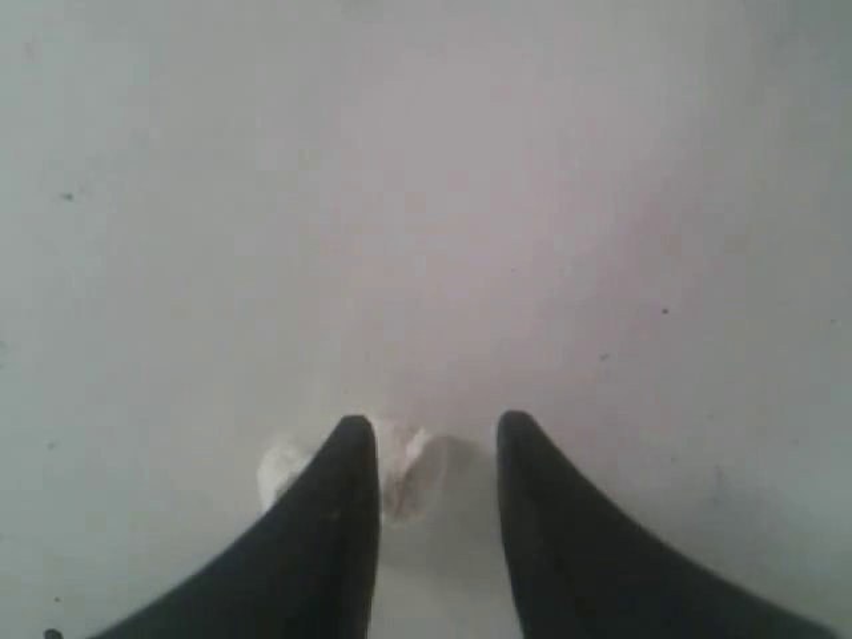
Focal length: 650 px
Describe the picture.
Two dark gripper fingers reach over a pale, speckled surface near a small crumpled whitish piece.
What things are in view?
Two dark gripper fingers, a small crumpled whitish piece, and a pale surface with small dark specks.
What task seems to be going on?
Perhaps picking up a small whitish piece.
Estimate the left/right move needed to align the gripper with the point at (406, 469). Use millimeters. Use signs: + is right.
-5
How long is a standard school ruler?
About 30 centimetres.
